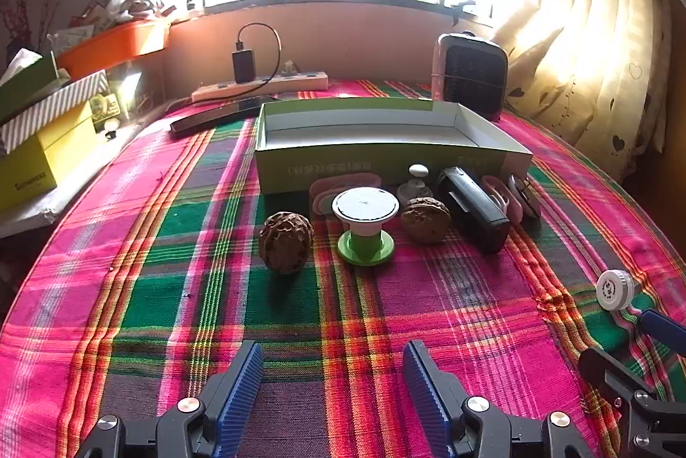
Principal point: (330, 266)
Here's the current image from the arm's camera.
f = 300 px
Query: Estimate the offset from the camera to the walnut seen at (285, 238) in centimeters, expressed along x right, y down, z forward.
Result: -2.2, -1.6, 14.0
